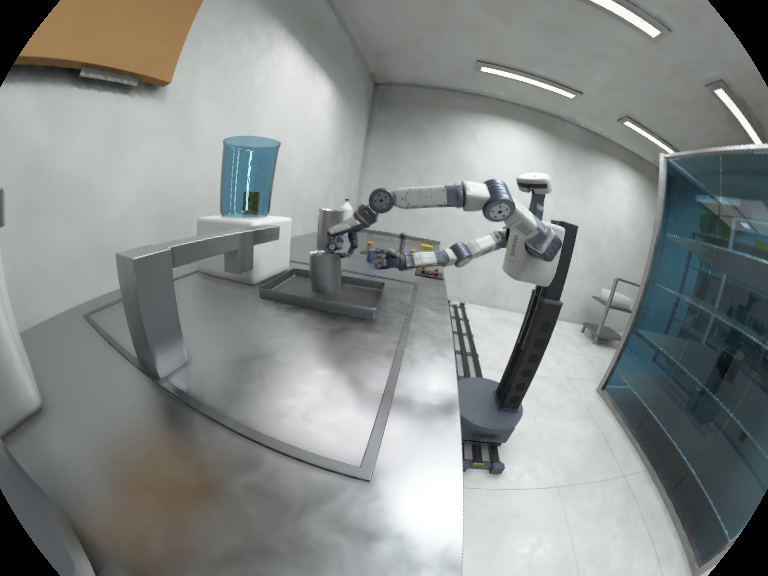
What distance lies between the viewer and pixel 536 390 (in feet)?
5.891

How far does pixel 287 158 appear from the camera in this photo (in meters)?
1.661

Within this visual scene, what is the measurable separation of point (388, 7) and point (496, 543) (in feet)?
11.814

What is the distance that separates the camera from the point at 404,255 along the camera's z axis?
1002mm

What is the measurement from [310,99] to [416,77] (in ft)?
6.264

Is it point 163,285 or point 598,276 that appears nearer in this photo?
point 163,285

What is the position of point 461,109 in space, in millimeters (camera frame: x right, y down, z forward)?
(1065, -2454, 2900)

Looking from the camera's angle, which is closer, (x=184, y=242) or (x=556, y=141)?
(x=184, y=242)

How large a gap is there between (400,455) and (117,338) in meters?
0.651

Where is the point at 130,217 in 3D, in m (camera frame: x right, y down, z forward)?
(-0.977, -0.272, 0.640)

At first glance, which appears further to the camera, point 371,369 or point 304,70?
point 304,70

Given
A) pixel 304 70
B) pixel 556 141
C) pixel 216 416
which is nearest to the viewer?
pixel 216 416

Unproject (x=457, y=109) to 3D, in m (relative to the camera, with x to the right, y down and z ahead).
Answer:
(1.010, -2.454, 2.911)

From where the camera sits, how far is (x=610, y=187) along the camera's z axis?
2.709 meters

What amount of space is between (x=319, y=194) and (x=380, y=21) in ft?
6.180

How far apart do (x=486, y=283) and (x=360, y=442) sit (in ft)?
11.695

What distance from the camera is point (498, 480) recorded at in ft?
3.340

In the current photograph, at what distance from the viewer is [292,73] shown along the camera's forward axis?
1.326m

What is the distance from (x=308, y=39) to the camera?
1.292 meters

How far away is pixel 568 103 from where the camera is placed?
2.137 m

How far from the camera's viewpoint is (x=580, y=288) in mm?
3254

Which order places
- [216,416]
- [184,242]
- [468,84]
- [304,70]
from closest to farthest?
[216,416] < [184,242] < [304,70] < [468,84]

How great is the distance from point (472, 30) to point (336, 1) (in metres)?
1.233
